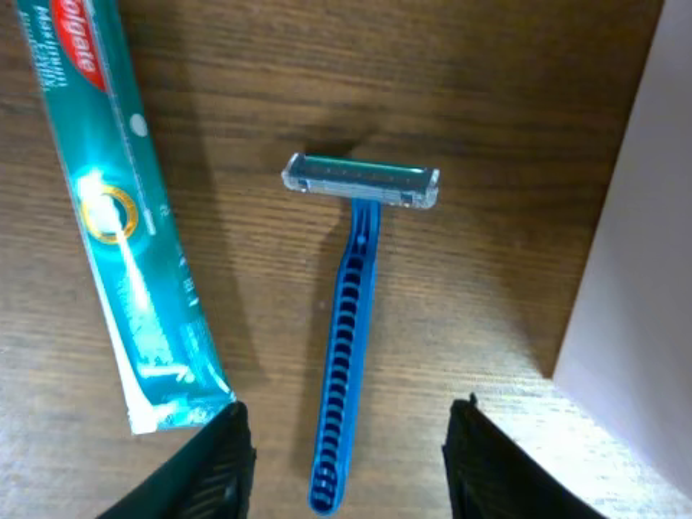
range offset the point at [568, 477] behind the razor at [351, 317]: 2.6 cm
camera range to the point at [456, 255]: 15.4 cm
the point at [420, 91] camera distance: 14.4 cm
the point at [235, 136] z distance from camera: 14.1 cm
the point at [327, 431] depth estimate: 15.0 cm
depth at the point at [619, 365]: 13.6 cm
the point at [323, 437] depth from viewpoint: 15.1 cm
